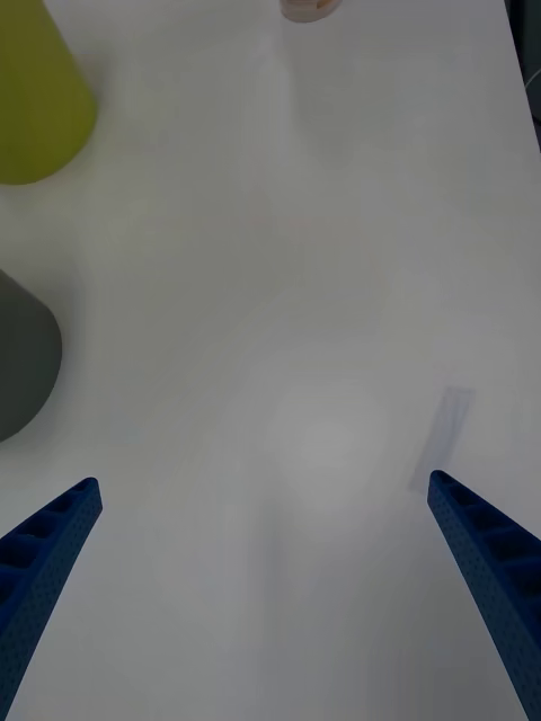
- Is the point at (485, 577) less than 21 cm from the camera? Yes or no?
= Yes.
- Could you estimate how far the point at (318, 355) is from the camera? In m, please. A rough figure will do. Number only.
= 0.37
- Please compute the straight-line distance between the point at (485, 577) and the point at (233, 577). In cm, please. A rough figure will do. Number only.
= 26
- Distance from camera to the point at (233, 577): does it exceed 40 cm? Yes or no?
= No.
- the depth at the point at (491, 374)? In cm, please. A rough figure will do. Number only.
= 33
